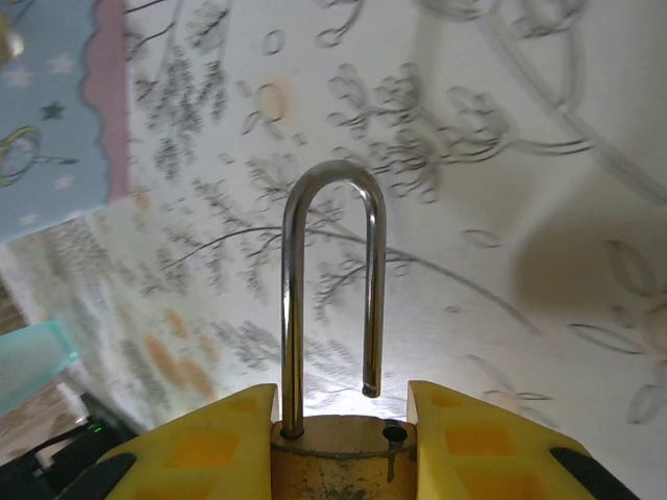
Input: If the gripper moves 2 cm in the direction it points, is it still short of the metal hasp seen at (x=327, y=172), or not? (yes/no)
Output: no
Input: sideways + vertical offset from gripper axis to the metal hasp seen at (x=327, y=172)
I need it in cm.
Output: left 0.3 cm and up 5.2 cm
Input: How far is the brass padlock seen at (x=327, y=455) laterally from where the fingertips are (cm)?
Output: left 0.3 cm
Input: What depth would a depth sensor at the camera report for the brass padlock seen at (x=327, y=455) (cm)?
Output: ~7.3 cm
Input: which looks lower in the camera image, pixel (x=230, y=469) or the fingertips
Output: pixel (x=230, y=469)
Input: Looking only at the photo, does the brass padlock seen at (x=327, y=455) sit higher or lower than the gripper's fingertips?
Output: lower
